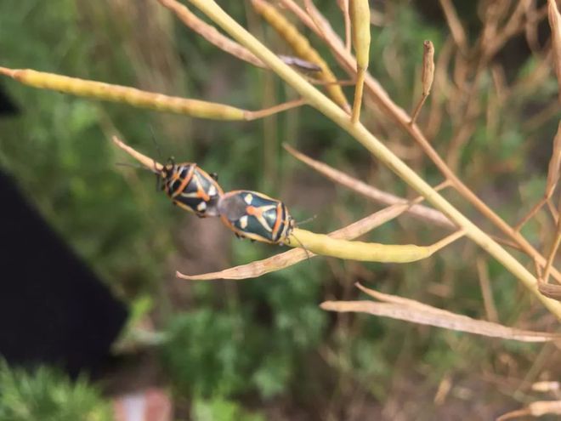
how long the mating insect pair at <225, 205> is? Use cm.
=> 1.8cm
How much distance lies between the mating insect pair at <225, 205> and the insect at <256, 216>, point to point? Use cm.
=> 0.5cm
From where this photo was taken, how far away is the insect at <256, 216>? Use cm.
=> 10.2cm
